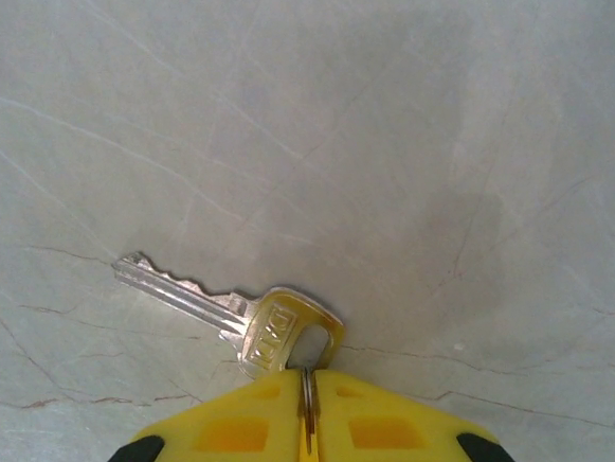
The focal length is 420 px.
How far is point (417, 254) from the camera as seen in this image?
0.082 m

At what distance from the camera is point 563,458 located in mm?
92

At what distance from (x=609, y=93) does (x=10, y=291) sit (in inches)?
5.23

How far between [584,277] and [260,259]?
6.3 cm

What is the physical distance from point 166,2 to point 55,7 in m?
0.022

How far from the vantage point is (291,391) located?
0.078m

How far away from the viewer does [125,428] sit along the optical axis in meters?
0.110

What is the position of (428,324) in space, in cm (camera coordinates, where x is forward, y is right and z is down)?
(8.7, 2.5, 2.0)

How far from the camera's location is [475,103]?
0.236 feet

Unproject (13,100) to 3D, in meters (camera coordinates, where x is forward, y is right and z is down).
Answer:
(0.084, -0.061, -0.027)

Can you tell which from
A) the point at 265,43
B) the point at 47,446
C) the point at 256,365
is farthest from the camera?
the point at 47,446

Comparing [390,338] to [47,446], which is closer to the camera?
[390,338]

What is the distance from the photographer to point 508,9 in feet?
0.219

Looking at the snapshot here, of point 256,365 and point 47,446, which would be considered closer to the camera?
point 256,365

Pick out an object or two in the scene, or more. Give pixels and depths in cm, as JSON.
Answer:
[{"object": "key", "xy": [196, 297], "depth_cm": 9.3}]

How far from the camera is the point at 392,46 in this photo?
71mm

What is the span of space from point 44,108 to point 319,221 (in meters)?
0.061

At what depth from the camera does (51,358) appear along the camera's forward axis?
10.6cm
